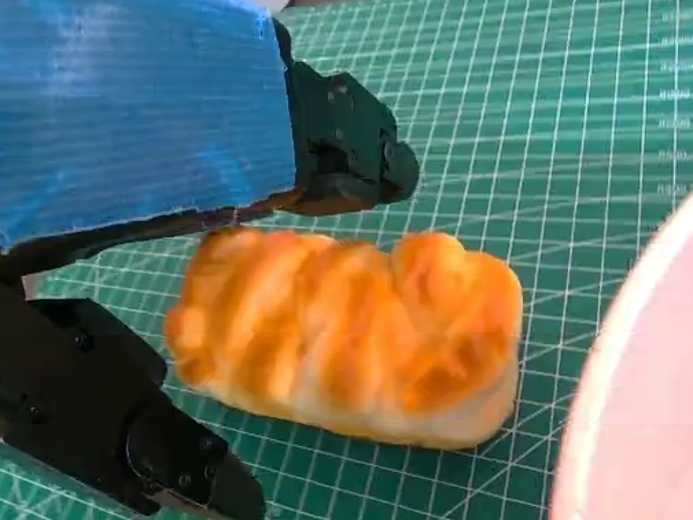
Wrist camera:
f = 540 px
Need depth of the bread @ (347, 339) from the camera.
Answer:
Roughly 14.4 cm from the viewpoint.
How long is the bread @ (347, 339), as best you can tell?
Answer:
It measures roughly 10.2 cm.
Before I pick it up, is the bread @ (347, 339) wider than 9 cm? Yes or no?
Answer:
no
